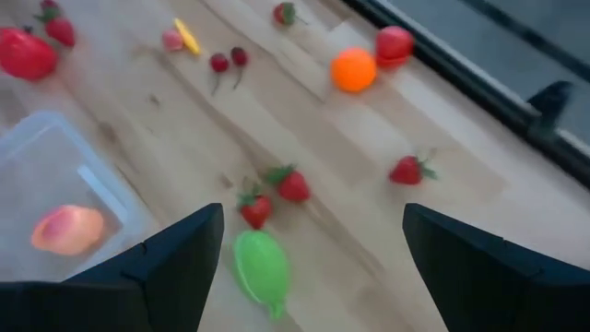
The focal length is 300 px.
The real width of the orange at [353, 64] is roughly 5.1cm.
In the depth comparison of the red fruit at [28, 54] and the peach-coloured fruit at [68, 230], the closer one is the peach-coloured fruit.
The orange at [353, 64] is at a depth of 33.8cm.
